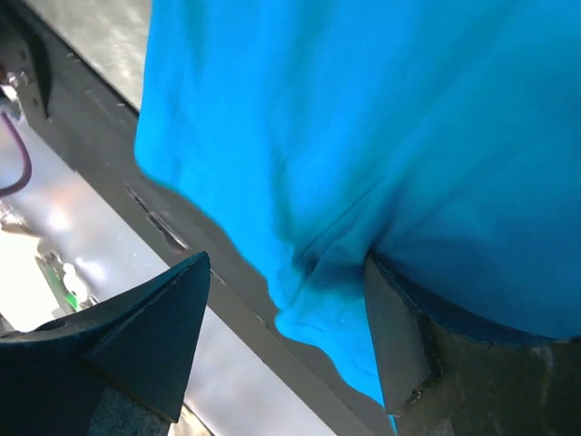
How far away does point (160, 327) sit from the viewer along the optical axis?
0.095 meters

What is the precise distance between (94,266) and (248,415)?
26.5cm

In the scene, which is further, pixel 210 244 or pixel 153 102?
pixel 210 244

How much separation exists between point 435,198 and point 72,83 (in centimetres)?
23.8

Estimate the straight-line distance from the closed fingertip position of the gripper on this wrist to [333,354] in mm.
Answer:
63

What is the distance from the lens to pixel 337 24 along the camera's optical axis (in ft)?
0.338

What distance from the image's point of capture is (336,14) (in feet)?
0.333

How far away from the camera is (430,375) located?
0.070 metres

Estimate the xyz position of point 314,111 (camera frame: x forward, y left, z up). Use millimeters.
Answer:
(123, -6, 36)

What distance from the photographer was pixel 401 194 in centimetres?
11.9

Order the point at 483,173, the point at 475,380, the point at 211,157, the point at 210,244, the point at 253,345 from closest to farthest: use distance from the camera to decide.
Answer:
the point at 475,380 → the point at 483,173 → the point at 211,157 → the point at 210,244 → the point at 253,345

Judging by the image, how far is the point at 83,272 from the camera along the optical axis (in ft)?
1.652

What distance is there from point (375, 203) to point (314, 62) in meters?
0.051

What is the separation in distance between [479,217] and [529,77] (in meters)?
0.042

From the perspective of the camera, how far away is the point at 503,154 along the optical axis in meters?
0.095

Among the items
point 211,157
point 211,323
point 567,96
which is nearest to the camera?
point 567,96

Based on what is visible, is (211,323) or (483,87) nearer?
(483,87)

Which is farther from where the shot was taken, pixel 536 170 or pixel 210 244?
pixel 210 244

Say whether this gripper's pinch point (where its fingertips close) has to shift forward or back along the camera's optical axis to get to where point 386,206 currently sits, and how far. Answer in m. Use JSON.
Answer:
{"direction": "back", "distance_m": 0.026}

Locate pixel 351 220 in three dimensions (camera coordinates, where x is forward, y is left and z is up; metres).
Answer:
(0.134, -0.020, -0.001)

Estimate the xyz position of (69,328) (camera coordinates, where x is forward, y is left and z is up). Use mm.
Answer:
(71, 46, -22)

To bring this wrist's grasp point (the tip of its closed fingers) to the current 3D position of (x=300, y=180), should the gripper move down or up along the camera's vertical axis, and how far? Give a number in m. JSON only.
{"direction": "up", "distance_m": 0.033}

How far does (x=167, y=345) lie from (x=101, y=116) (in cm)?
18.7

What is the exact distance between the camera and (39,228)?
0.538 meters

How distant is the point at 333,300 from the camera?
0.516 feet

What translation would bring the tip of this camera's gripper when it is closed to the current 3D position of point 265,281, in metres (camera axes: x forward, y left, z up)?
(0.061, 0.014, -0.020)

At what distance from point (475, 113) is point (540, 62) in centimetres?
1.8
